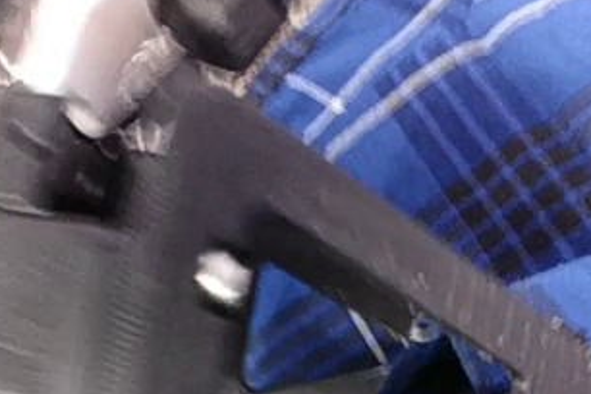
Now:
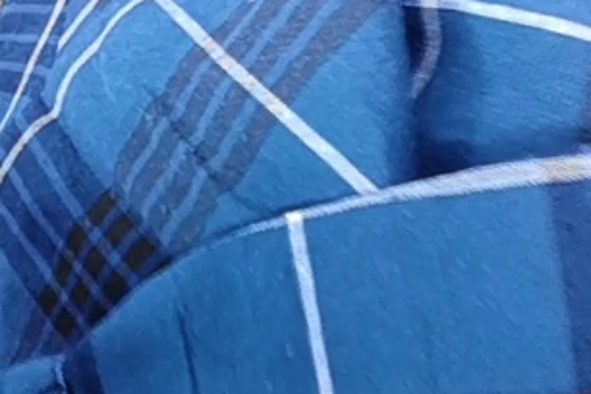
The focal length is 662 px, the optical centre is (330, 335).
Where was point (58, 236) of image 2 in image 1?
[491, 142]
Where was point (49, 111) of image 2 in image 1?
[477, 39]
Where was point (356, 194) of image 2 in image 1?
out of view
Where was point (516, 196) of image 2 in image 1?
out of view
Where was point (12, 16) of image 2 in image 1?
out of view
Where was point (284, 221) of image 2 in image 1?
out of view
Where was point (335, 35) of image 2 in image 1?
out of view
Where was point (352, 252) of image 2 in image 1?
out of view
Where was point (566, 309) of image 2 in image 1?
out of view
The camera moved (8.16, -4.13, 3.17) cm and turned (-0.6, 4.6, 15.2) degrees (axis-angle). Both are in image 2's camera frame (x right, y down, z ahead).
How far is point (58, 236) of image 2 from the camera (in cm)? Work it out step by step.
Same point in image 1: (491, 142)
Lens distortion: too large to triangulate
Depth ≈ 15.4 cm
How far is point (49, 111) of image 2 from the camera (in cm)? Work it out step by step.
Same point in image 1: (477, 39)
Lens distortion: too large to triangulate
Depth ≈ 16.2 cm
